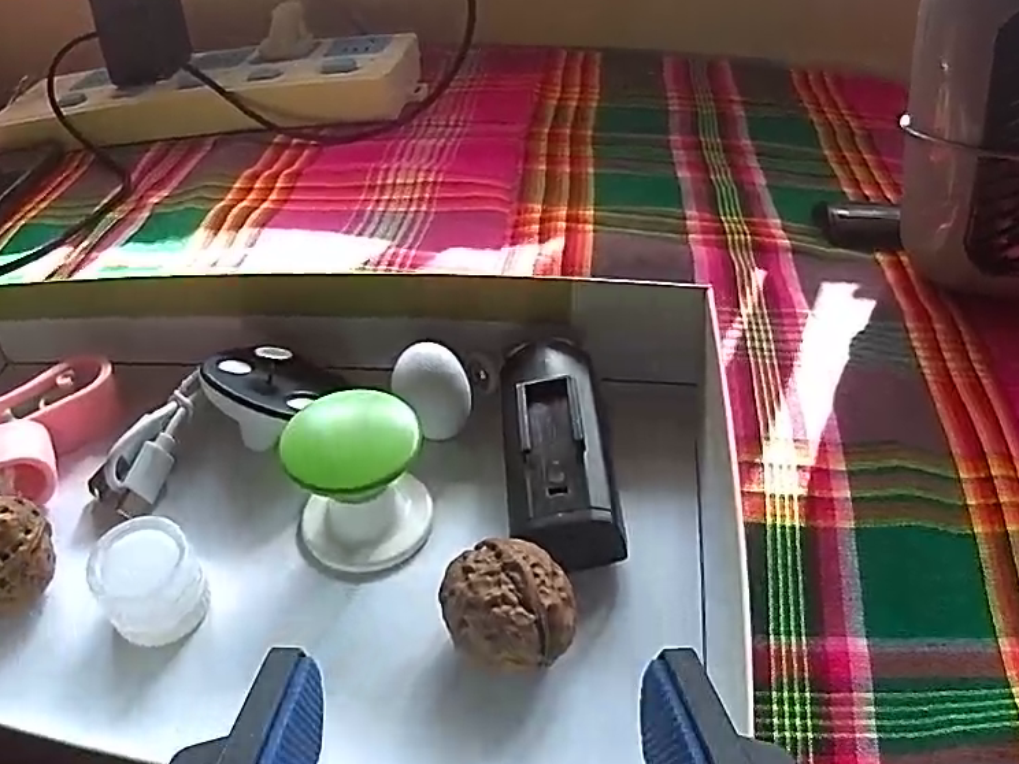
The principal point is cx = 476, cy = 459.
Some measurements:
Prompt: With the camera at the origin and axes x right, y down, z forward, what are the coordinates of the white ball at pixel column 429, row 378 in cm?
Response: (-1.1, -2.1, 21.7)

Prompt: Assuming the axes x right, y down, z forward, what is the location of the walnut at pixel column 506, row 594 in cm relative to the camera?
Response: (0.7, 2.7, 16.7)

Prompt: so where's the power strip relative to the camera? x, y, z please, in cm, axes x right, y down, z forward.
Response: (-5.9, -19.0, 38.4)

